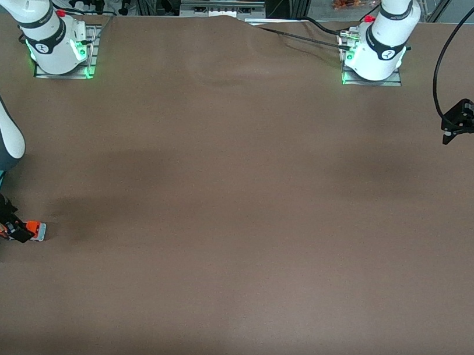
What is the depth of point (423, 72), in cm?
125.5
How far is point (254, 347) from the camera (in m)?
0.98
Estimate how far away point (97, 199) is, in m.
1.11
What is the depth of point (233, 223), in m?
1.09
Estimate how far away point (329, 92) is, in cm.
123.2
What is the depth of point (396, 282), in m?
1.04
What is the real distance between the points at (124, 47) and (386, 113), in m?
0.89
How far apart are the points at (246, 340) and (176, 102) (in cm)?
74.8
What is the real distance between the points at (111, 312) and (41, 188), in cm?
42.8
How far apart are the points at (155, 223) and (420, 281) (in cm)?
75.2
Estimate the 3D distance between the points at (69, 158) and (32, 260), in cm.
32.2
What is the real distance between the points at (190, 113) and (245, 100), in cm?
17.9
